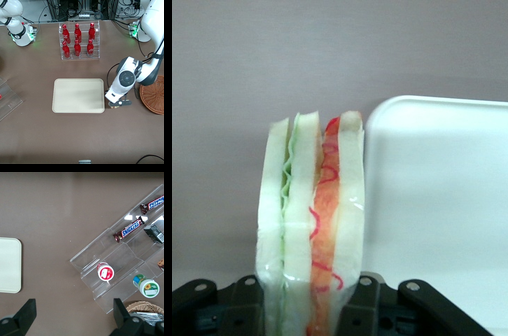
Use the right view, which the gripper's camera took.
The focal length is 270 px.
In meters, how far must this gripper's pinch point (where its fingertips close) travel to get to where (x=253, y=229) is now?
0.13

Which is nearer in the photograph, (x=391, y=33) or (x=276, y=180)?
(x=276, y=180)

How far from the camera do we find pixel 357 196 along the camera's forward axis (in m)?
0.12

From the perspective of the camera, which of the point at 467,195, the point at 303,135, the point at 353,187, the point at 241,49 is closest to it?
the point at 353,187

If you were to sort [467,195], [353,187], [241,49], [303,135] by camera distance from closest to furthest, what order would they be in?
[353,187] → [303,135] → [241,49] → [467,195]

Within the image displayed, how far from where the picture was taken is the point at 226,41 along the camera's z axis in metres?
0.23

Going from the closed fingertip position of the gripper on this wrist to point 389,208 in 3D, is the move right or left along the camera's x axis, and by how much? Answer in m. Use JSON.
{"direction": "right", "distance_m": 0.063}

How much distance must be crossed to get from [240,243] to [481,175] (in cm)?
25.0

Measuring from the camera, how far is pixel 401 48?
23.7 cm

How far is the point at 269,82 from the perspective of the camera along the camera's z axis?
241mm

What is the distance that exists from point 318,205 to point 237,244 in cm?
19.2

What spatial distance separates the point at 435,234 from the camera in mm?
275

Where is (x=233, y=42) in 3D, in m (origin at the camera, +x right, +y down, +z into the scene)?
(-0.091, -0.108, 0.233)

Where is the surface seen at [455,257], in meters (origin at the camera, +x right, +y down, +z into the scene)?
(0.121, 0.094, 0.283)

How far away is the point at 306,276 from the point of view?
0.351 ft

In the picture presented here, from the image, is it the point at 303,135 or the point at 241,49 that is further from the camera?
the point at 241,49

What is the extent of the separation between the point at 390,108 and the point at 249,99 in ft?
0.42

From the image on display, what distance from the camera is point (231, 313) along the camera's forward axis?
0.09 meters

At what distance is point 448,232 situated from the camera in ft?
0.90

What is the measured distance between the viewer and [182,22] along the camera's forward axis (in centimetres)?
22.8

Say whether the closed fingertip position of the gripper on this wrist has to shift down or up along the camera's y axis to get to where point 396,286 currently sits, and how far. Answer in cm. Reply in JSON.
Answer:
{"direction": "down", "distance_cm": 7.1}

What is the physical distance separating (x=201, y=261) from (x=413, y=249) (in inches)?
8.70

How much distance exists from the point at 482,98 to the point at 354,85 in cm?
11.8

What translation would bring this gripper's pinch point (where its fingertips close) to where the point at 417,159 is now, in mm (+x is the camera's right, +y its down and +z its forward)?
(88, -63, 94)

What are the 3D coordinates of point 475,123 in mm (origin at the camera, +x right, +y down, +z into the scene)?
(125, -41, 251)

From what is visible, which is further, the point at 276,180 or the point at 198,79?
the point at 198,79

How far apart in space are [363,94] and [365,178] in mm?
77
